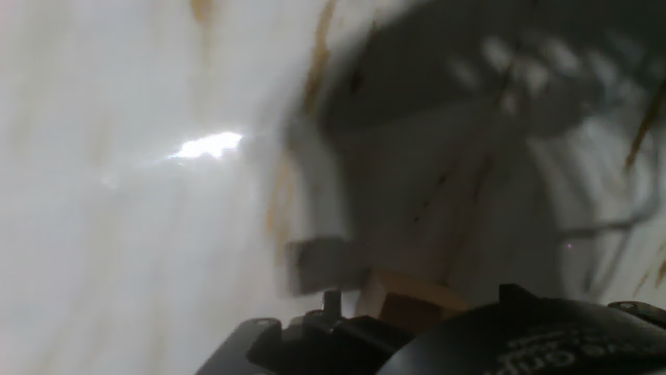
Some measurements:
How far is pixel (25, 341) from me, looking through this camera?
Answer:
25.4 cm
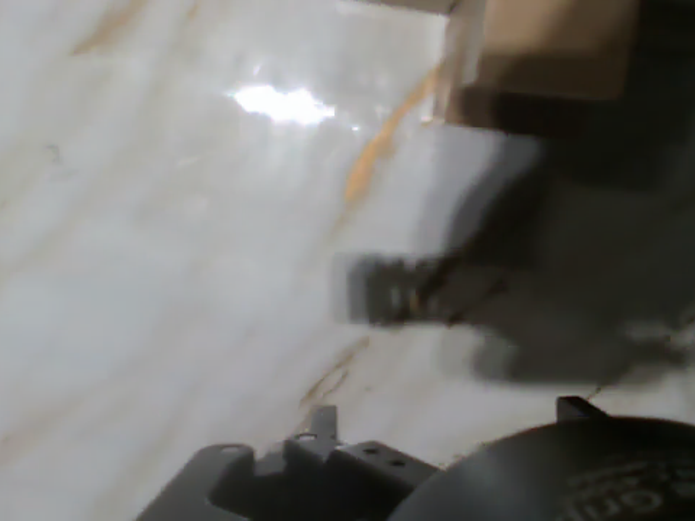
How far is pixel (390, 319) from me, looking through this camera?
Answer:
36.1 cm
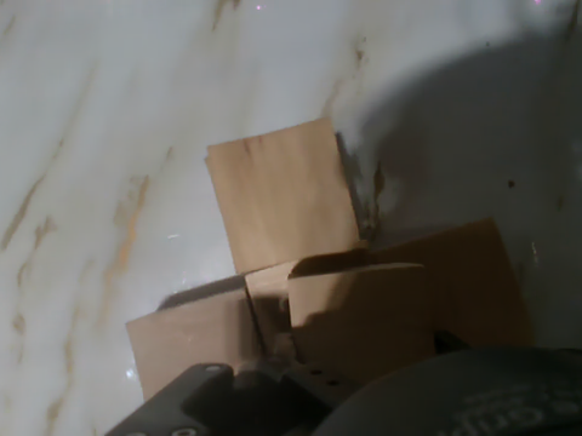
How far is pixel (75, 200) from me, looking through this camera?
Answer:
31.2 cm
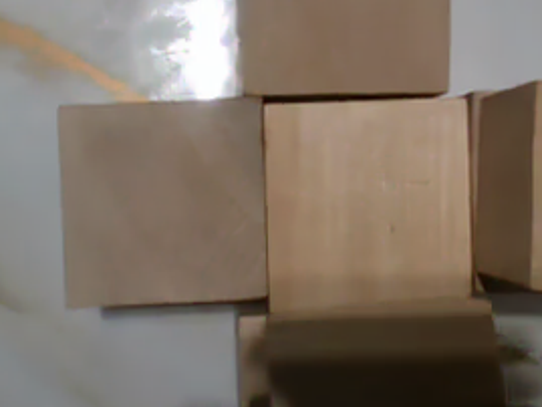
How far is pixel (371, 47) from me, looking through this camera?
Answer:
25.9 cm
